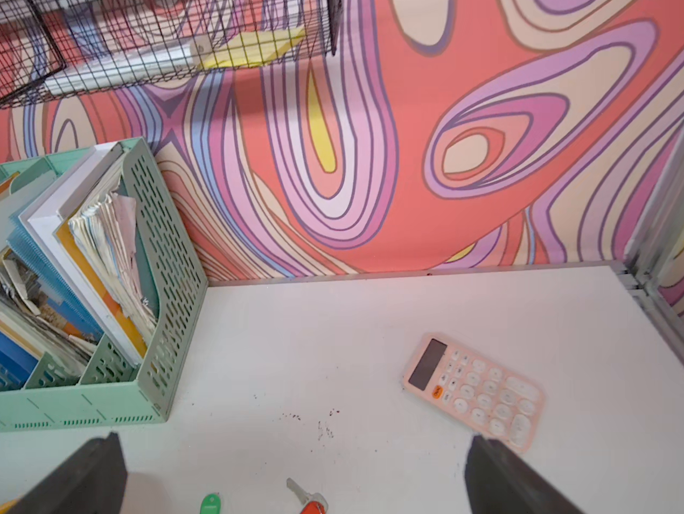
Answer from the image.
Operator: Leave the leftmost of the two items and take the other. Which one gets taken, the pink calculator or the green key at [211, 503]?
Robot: the pink calculator
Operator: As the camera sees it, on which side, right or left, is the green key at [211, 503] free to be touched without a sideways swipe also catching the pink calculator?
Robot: left
